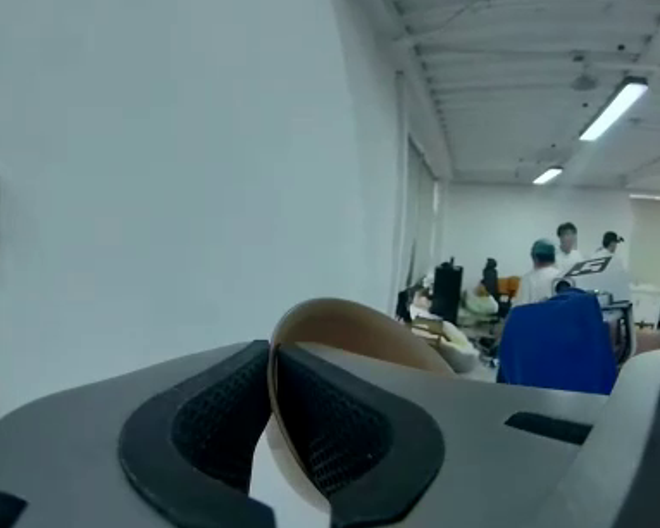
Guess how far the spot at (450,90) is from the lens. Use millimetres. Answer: 2170
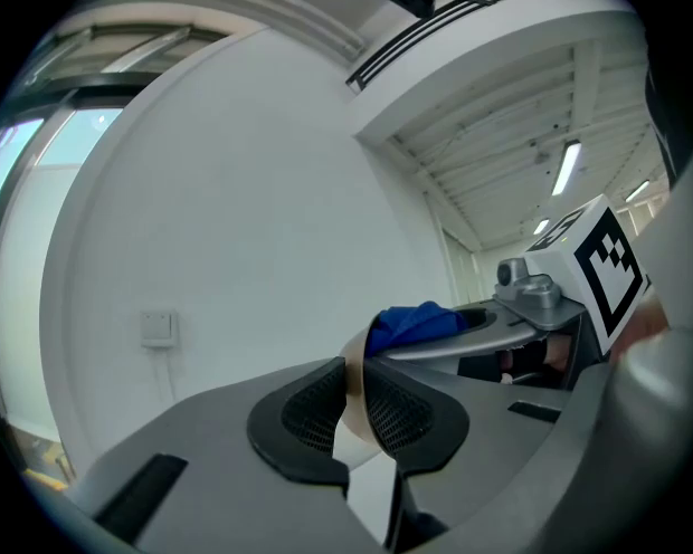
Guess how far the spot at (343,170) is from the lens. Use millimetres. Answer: 811
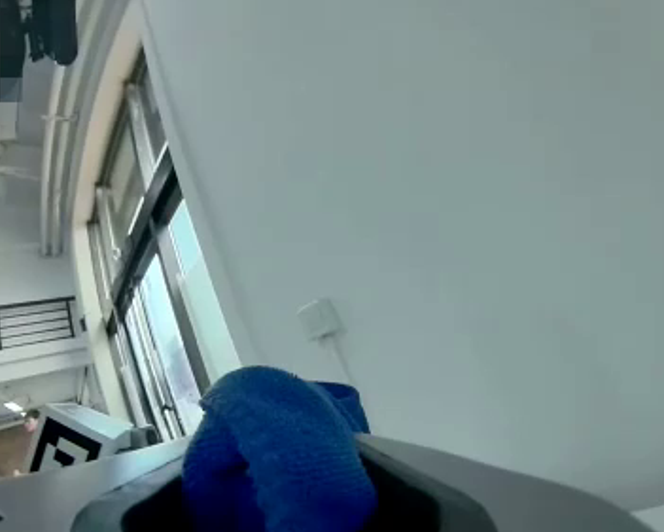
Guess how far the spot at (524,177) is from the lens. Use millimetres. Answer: 443
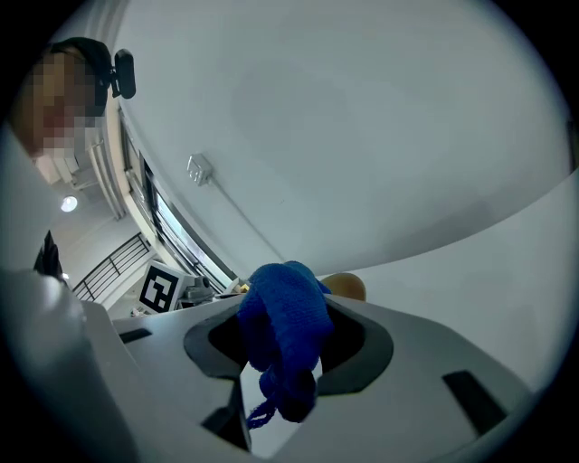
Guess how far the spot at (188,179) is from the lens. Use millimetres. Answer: 483
